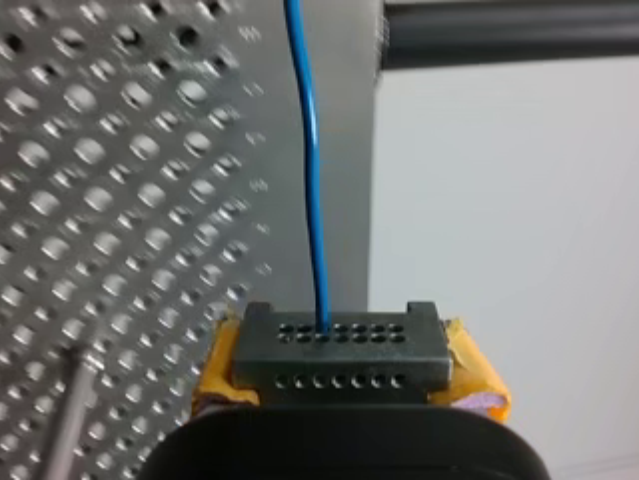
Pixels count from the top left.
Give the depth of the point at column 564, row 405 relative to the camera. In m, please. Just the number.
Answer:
1.314
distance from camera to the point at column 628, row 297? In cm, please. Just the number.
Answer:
121.0
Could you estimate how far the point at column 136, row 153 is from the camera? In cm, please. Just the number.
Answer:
23.7
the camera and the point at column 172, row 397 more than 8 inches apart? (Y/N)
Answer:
Y
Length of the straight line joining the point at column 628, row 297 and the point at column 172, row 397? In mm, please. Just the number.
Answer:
1154
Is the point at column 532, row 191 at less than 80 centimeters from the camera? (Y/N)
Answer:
N
